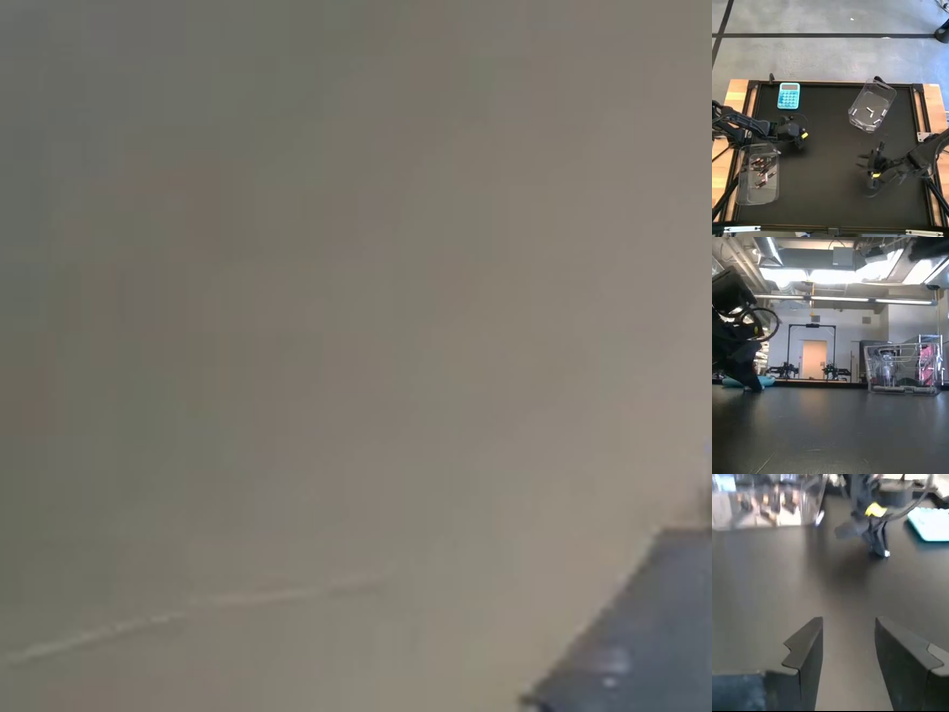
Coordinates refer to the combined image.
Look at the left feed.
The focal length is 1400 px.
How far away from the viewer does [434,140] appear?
122 millimetres

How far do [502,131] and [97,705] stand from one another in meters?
0.06

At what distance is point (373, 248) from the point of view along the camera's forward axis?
0.392 feet

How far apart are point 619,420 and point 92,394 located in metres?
0.04

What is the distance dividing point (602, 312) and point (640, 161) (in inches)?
0.56

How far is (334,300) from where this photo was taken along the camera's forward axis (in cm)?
11.9

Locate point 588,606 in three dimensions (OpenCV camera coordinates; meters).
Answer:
(0.018, 0.019, 0.105)

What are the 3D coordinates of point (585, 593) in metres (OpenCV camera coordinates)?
(0.018, 0.018, 0.106)

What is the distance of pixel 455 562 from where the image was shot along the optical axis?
0.11 meters

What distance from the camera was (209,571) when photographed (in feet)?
0.37

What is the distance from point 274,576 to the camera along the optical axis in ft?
0.36

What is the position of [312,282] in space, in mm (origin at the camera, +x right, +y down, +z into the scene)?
(-3, -6, 119)

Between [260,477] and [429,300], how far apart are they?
0.065 ft

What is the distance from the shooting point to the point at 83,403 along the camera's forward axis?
0.12 m

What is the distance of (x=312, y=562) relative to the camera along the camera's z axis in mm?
111

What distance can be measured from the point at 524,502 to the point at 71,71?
0.188ft

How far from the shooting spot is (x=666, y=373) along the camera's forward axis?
11.0cm

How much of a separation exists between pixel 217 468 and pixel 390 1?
0.04 metres
